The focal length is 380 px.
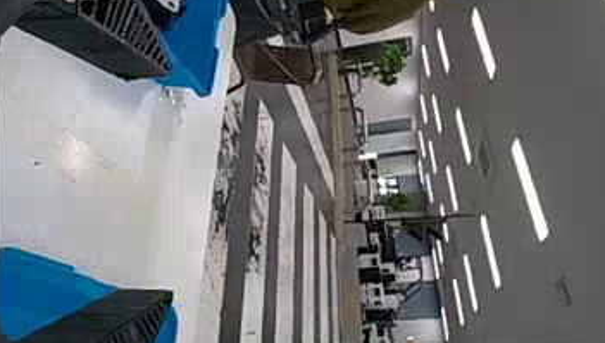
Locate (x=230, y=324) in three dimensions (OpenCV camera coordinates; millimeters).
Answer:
(-461, 980, 2366)

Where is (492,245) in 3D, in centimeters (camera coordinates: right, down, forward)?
(317.4, 124.3, 615.2)

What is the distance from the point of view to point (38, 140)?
1.211ft

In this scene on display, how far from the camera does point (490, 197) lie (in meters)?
6.047

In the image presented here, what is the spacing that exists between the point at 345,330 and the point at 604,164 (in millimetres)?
4802

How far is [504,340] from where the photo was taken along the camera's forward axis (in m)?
5.996

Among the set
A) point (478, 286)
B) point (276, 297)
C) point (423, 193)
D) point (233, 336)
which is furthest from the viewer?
point (423, 193)

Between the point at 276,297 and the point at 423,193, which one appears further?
the point at 423,193

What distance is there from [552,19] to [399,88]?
17.058 ft

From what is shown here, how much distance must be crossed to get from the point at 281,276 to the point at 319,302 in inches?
60.41

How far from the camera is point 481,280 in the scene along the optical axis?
23.013 feet

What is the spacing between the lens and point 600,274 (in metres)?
3.031

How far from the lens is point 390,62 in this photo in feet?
27.268

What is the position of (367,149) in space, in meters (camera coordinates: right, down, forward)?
(1.585, -0.538, 9.049)

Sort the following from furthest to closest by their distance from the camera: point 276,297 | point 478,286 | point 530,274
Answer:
point 478,286
point 530,274
point 276,297

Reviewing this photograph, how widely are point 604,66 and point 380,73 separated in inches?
229.75

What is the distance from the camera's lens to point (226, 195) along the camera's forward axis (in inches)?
100.74

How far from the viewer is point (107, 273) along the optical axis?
0.431 meters

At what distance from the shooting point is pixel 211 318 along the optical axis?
2155mm

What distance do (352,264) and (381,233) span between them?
2.463 m

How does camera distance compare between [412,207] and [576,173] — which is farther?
[412,207]

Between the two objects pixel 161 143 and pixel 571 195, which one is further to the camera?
pixel 571 195

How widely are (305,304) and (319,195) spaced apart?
1.873 metres
